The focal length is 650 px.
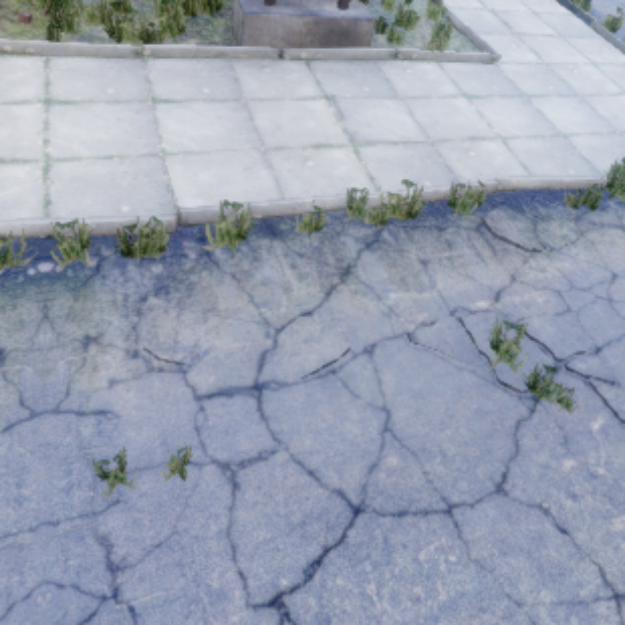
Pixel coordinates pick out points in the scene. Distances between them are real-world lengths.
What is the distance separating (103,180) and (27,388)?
222 cm

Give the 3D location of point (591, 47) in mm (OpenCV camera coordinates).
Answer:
(4890, -4639, 10121)

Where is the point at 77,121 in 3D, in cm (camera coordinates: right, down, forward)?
(-233, -197, 678)

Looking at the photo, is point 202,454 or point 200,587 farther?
point 202,454

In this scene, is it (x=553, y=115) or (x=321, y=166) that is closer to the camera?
(x=321, y=166)

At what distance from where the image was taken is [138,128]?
6.84m

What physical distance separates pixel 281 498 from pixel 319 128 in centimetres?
432

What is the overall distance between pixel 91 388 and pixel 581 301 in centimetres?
414

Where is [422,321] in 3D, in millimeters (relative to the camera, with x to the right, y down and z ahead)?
(946, 56, 5501)

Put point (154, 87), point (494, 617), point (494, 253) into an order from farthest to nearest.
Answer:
point (154, 87) > point (494, 253) > point (494, 617)

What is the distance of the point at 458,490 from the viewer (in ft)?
14.9

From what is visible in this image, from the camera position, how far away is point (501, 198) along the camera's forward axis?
22.3 feet

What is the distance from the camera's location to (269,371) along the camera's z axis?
5.04 metres

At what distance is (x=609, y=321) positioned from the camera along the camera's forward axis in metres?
5.73

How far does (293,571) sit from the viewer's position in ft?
13.6

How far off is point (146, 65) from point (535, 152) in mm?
4822

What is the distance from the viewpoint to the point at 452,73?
341 inches

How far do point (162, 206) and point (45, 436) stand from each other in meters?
2.29

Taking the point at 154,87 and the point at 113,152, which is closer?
the point at 113,152

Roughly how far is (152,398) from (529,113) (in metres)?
6.13

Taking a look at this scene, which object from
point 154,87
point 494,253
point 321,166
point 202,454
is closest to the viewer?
point 202,454

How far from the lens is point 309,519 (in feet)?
14.3

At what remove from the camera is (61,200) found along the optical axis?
6000 mm
